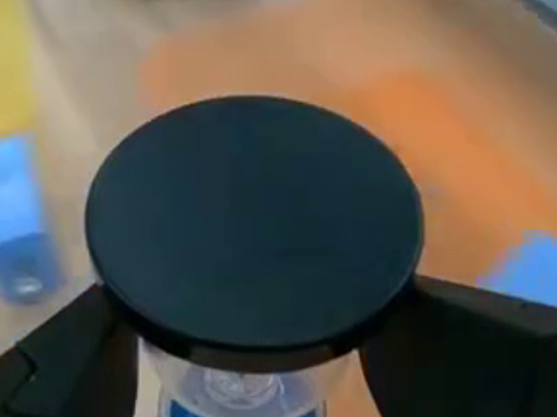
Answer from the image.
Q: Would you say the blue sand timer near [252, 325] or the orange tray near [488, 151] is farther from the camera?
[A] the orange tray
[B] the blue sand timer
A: [A] the orange tray
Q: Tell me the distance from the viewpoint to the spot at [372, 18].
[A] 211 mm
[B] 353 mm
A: [B] 353 mm
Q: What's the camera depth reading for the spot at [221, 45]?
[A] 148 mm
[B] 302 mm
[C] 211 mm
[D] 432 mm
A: [B] 302 mm
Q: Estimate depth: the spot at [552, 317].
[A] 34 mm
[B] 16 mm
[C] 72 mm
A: [C] 72 mm
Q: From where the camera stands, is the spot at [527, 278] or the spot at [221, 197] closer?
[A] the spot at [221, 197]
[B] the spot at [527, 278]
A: [A] the spot at [221, 197]
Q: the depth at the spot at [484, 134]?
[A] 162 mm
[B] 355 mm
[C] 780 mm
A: [B] 355 mm
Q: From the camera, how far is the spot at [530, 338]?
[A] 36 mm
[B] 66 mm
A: [B] 66 mm
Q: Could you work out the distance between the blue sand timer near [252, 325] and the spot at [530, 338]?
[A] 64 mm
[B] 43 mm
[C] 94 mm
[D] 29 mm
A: [D] 29 mm
